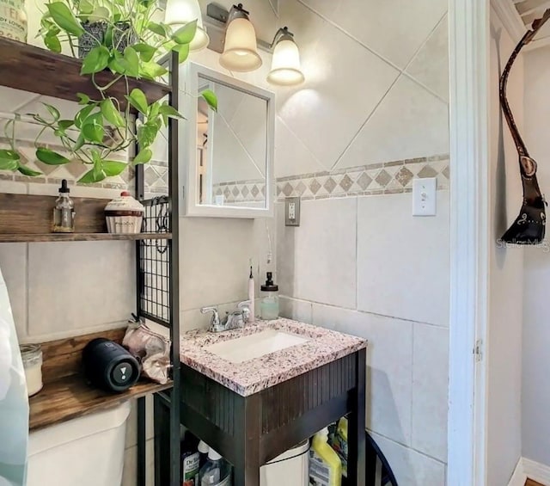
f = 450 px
For my lab report, what is the width of the light switch plate at (x=424, y=196) in meters? 0.069 meters
For this image, determine the depth of the glass jar with lid at (x=32, y=366). I need it in meters. 1.019 meters
How long does the glass jar with lid at (x=32, y=366) measure from end to end in meters? 0.113 meters
How long does the light switch plate at (x=424, y=196) measure from end to end in meters? 0.112 meters
